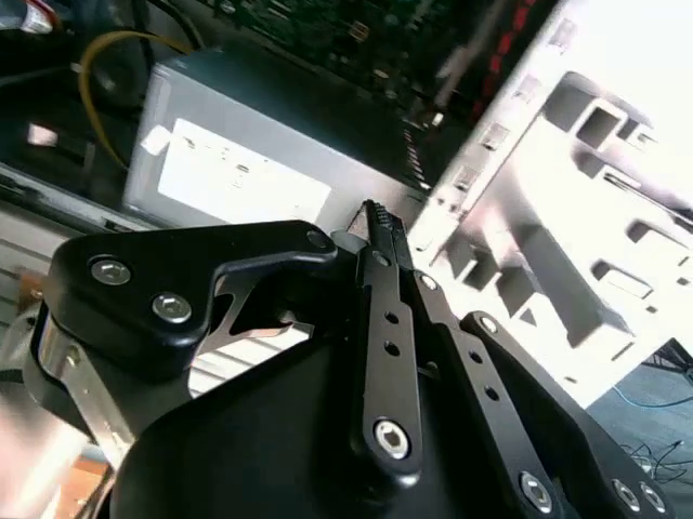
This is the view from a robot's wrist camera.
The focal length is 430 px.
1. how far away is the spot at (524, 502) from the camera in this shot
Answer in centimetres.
The depth is 6.2 centimetres.
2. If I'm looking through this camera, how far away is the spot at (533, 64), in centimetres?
Maybe 16.9 centimetres.
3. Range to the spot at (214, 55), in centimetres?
Roughly 24.2 centimetres from the viewpoint.
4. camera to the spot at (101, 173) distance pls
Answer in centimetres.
26.2 centimetres.
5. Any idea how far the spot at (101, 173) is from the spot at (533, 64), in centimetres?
I get 24.5 centimetres.
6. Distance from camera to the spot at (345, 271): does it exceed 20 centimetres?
no
